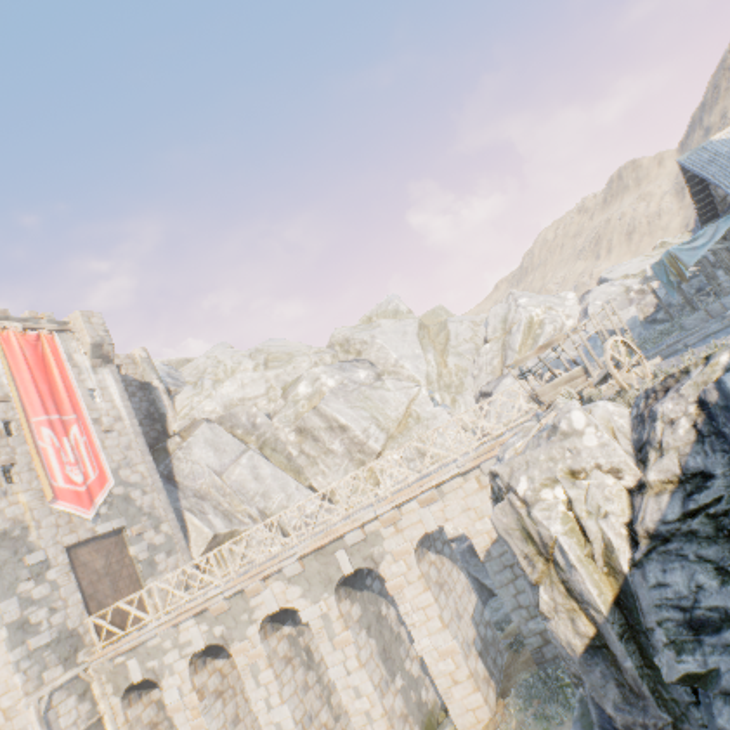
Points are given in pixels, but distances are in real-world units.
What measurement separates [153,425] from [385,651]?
21.0 m

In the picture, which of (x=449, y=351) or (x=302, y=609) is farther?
(x=449, y=351)

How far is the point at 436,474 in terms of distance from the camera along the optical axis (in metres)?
17.1

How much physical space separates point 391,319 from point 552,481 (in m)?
35.4

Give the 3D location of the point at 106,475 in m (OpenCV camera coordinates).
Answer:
(-11.22, 4.67, 25.98)

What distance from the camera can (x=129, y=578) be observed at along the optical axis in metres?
24.9

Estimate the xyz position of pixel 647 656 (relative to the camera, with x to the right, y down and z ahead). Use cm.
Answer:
(333, 336, 669)

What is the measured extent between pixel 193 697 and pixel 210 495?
12.7 metres

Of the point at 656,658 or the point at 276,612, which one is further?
the point at 276,612

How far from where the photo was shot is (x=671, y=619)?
5838mm

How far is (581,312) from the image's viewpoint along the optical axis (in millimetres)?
37556

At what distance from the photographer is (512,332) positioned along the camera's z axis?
122 feet

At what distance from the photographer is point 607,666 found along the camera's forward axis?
7537 millimetres

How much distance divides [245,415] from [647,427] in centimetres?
3270

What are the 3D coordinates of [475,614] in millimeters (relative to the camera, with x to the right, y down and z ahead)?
(3896, 8393, 19843)

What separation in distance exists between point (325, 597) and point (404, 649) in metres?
4.43

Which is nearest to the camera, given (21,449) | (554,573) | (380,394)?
(554,573)

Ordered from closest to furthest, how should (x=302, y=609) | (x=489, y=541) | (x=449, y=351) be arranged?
(x=489, y=541), (x=302, y=609), (x=449, y=351)

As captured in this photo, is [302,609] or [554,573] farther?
[302,609]

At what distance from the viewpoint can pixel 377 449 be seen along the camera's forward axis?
35.0 m

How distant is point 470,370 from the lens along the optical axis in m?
39.0

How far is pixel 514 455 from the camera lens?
9183 mm

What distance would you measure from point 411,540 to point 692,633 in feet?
40.7
